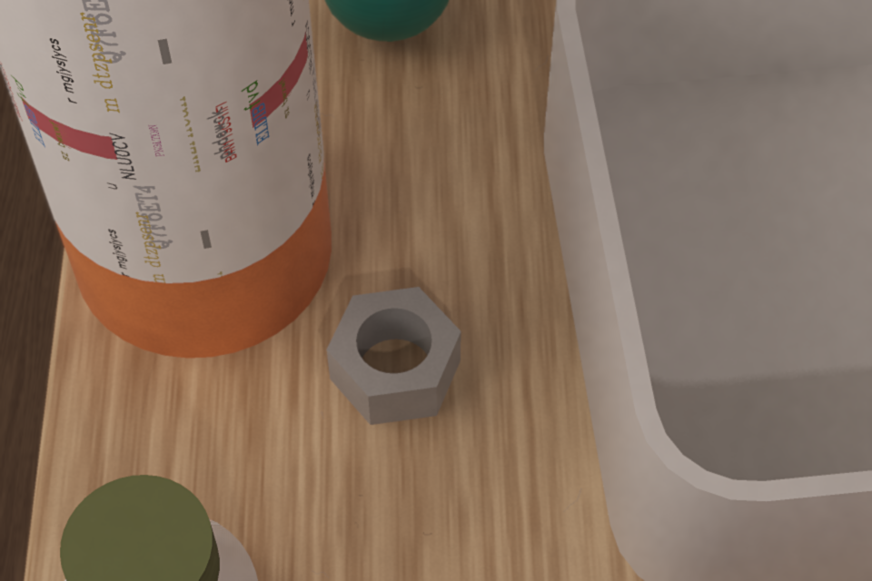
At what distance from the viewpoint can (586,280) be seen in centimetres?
43.3

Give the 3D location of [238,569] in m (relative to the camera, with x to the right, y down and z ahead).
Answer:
(-0.042, 0.059, 0.341)

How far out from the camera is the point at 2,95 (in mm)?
1389

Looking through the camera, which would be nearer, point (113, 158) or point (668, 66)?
point (113, 158)

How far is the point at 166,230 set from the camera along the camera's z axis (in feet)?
1.323

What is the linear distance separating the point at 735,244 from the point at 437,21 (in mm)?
125

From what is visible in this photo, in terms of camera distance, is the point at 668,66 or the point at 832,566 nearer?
the point at 832,566

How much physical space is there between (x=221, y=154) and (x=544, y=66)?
161 millimetres

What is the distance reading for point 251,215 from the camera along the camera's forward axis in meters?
0.410

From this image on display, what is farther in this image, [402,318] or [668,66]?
[668,66]

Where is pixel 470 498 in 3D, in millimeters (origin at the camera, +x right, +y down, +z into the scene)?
(9, 56, 435)

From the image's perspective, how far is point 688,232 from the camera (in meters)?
0.477

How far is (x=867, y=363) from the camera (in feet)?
1.488

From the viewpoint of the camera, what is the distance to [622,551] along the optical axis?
0.425 m

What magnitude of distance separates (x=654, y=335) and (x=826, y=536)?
9.1 centimetres

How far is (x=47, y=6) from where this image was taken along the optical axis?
13.24 inches

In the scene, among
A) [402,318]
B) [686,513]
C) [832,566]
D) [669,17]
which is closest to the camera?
[686,513]

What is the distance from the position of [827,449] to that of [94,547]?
0.693ft

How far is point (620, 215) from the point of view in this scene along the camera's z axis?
48.0cm

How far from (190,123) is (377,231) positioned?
0.119 metres

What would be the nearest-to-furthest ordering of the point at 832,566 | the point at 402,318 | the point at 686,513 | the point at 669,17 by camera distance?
the point at 686,513, the point at 832,566, the point at 402,318, the point at 669,17

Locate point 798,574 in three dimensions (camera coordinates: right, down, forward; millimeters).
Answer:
(91, 71, 405)

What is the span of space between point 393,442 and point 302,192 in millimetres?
74
